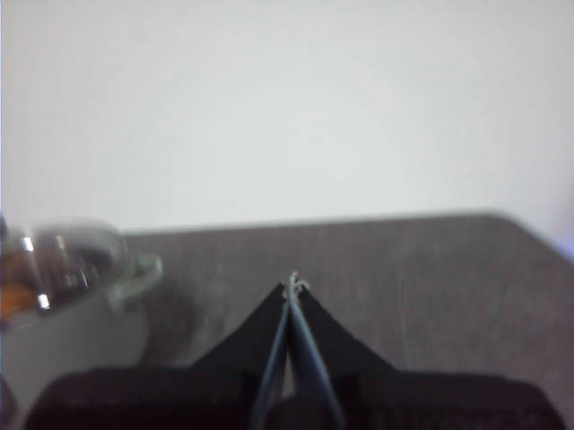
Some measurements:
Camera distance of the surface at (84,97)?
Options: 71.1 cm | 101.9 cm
71.1 cm
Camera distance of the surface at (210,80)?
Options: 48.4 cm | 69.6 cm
69.6 cm
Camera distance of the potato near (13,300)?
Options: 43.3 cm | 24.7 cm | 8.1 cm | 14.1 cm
43.3 cm
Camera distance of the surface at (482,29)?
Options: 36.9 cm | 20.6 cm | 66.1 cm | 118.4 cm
66.1 cm
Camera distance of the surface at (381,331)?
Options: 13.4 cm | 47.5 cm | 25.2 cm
47.5 cm
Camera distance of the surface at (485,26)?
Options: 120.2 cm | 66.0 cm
66.0 cm
